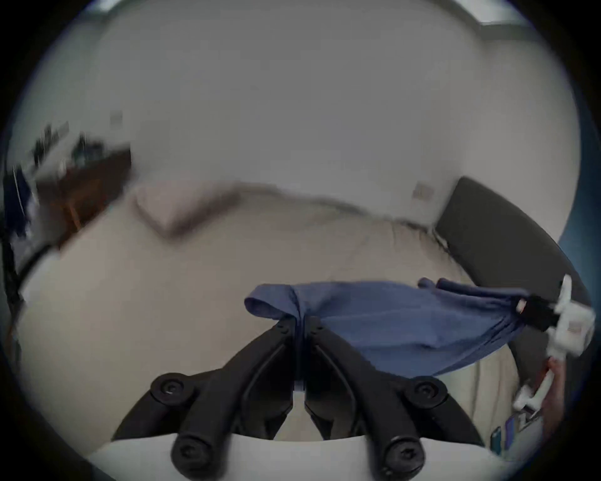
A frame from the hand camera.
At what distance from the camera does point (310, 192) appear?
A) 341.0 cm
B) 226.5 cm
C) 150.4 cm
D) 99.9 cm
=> D
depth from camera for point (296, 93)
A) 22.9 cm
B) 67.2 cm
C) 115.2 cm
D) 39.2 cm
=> B
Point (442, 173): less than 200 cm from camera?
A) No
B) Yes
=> B
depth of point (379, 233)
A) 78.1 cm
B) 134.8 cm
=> A
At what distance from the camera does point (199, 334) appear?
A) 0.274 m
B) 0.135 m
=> A
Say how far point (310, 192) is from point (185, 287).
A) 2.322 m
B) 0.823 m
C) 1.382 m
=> B
